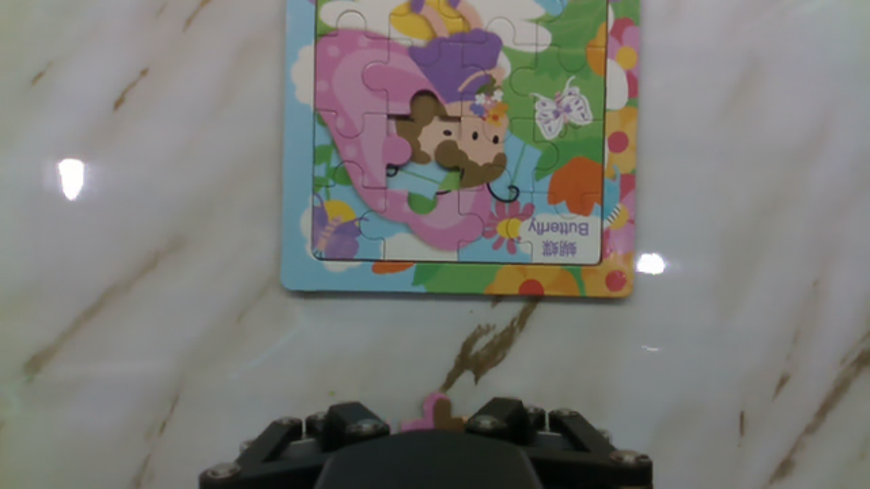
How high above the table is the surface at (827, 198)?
0.000m
